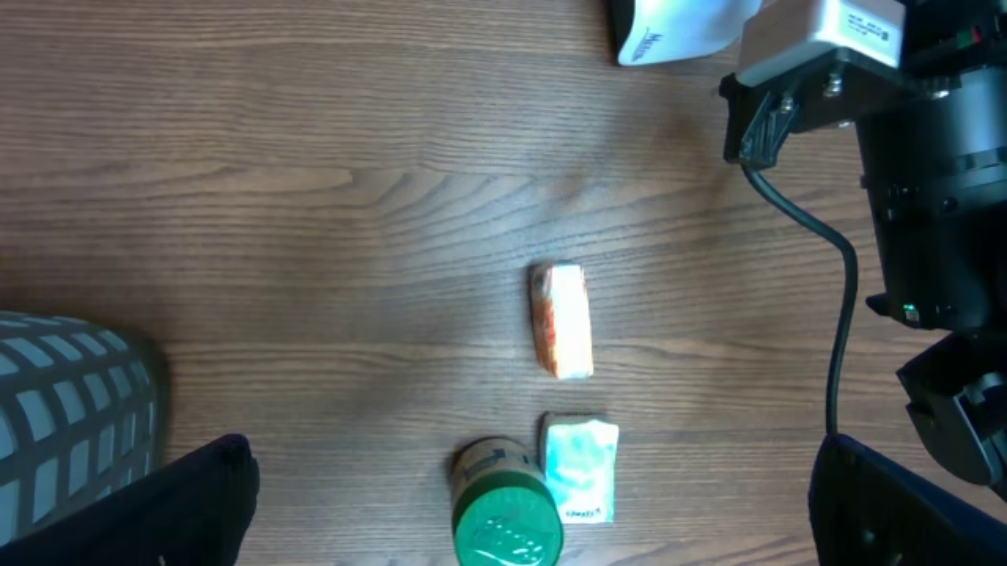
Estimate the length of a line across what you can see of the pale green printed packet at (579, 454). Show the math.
Physical size ~ 7.6 cm
Edges: (579, 415), (579, 522)
Size in pixels = 522 - 415 = 107 px
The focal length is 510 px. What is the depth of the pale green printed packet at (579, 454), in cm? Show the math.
Distance = focal length * physical size / size in pixels = 510 * 7.6 / 107 = 36.2 cm
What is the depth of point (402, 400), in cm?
37.1
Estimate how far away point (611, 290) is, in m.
0.387
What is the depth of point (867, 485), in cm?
7.5
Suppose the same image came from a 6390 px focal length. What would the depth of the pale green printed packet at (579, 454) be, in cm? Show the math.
Distance = focal length * physical size / size in pixels = 6390 * 7.6 / 107 = 453.9 cm
